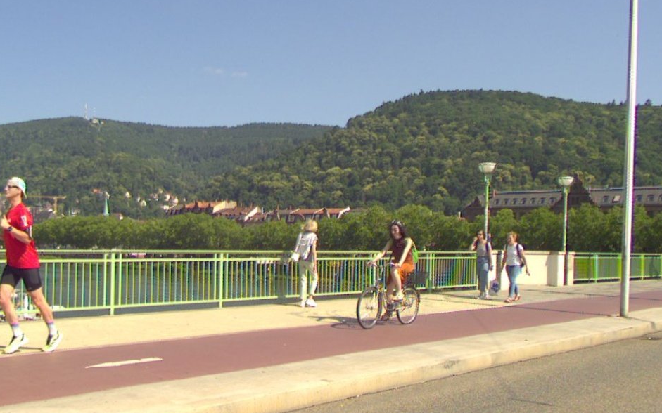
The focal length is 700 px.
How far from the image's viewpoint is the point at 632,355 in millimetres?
11094

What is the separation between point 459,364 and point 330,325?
268 centimetres

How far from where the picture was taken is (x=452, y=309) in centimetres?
1444

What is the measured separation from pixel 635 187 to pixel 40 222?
12.2 m

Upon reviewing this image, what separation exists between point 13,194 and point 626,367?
7.87m

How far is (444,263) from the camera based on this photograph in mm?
19137

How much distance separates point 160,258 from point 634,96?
9930 mm

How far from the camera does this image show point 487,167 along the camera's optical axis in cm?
2088

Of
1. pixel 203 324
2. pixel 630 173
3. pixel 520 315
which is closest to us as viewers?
pixel 203 324

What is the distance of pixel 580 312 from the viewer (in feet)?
49.9

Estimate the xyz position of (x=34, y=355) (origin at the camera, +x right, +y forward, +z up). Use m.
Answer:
(-3.20, 7.09, -1.57)

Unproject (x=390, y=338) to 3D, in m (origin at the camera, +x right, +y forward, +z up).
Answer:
(0.79, 9.97, -1.77)

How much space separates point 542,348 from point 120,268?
21.2 ft

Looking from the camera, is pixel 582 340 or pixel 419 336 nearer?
pixel 419 336

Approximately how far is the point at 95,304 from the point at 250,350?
12.0 feet

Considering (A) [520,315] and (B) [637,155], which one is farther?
(B) [637,155]

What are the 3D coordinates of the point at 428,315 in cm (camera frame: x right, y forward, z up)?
(169, 1319, -192)

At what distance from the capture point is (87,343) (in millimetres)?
7988

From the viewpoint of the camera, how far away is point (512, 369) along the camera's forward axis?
9.28 m

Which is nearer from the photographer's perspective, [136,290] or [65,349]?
[65,349]

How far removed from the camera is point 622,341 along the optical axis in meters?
12.7

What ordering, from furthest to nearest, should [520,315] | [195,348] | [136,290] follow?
[520,315] → [136,290] → [195,348]

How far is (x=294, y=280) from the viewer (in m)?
14.5
